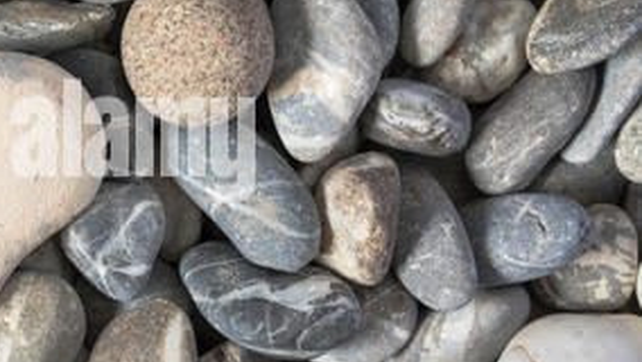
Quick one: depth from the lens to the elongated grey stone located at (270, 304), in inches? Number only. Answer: 14.8
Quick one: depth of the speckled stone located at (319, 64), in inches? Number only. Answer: 14.8
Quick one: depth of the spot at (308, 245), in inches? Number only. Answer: 14.8
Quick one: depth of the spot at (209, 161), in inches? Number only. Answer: 14.9
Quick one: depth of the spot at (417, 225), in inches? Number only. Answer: 15.3
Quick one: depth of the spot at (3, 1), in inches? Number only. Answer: 15.5
